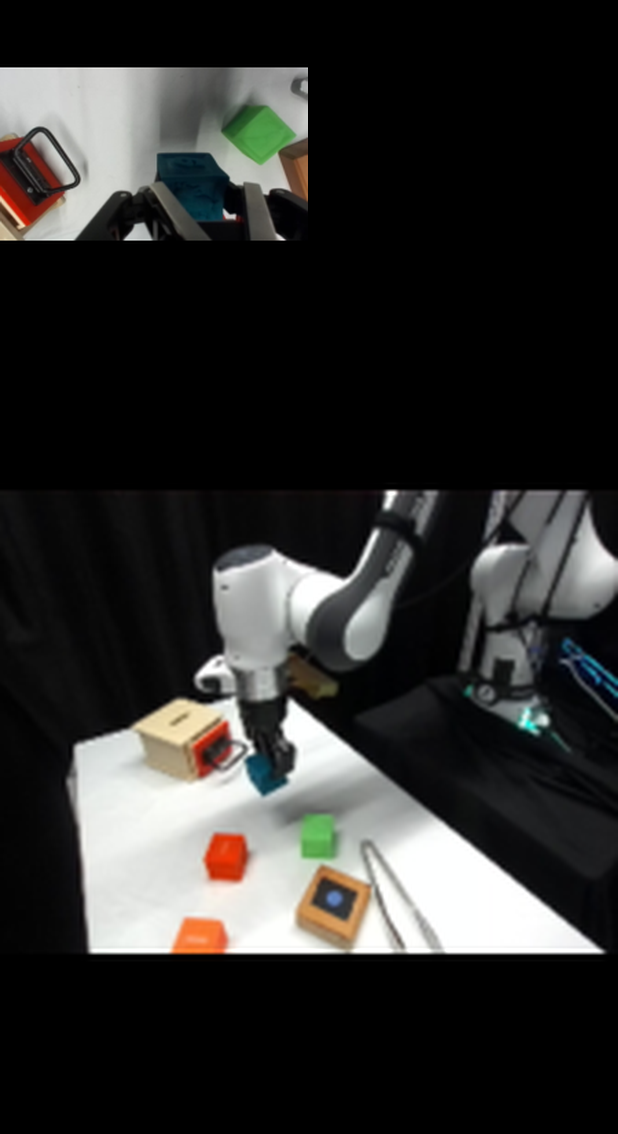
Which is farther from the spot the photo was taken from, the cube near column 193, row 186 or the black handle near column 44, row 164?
The black handle
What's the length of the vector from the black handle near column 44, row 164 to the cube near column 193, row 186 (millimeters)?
Approx. 269 mm
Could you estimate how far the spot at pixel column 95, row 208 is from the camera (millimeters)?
Approx. 313 mm
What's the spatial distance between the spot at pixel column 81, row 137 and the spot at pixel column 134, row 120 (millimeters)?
Approx. 92 mm
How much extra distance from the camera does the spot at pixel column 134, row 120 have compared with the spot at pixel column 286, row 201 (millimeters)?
Approx. 161 mm
